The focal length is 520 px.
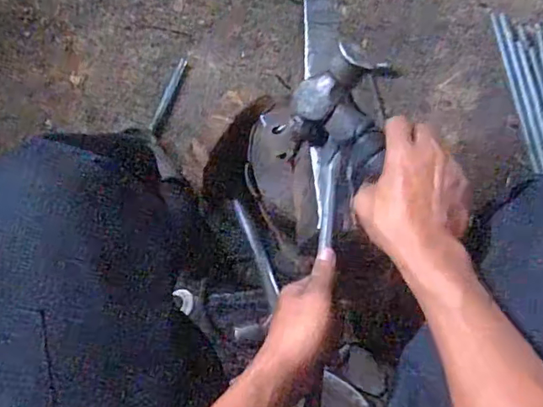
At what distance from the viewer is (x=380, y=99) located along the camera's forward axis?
3.024ft

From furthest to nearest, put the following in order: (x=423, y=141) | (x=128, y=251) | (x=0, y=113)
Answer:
(x=0, y=113) > (x=128, y=251) > (x=423, y=141)

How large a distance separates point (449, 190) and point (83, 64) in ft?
2.43

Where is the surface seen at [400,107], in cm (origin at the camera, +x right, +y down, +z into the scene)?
(23.1, -17.3, 92.2)

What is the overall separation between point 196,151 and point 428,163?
409 mm

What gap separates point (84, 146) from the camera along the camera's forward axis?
0.86 m

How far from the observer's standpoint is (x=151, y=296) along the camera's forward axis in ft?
2.73

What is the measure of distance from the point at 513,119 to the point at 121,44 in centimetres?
71.8

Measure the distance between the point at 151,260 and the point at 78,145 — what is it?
22.9 centimetres

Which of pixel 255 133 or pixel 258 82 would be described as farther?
pixel 258 82

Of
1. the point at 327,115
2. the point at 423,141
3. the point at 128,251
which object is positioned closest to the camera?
the point at 423,141

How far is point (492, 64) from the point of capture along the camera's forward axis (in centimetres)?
94.4

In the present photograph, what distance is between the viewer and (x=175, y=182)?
0.85 m

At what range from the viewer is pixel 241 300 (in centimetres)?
85.8

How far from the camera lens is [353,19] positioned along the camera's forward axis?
0.97 m

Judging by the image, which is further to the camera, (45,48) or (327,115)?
(45,48)

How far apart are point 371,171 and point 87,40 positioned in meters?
0.69

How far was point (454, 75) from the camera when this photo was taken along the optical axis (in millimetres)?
942

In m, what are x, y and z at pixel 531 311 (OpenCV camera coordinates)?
(0.454, 0.189, 0.899)

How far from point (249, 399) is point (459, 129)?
0.70 metres

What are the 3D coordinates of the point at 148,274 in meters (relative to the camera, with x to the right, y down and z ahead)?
(-0.200, 0.116, 0.837)

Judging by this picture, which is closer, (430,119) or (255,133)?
(255,133)

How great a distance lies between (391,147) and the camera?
43.8 centimetres
